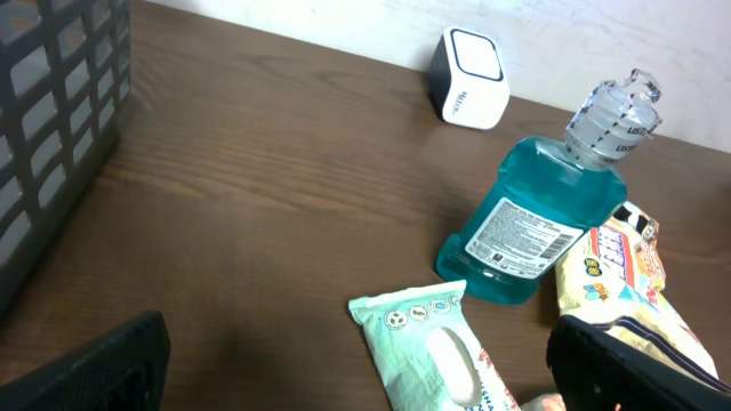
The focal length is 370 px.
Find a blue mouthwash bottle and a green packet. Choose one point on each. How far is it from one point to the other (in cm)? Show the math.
Blue mouthwash bottle: pixel (556, 193), depth ≈ 22.2 cm
Green packet: pixel (438, 371), depth ≈ 20.4 cm
Difference across the image ≈ 12.4 cm
Depth difference = 22.2 − 20.4 = 1.8 cm
Straight-line distance = √(difference across the image² + depth difference²) = √(12.4² + 1.8²) = 12.5 cm
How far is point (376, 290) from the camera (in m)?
0.275
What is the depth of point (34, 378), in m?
0.061
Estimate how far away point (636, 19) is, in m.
0.559
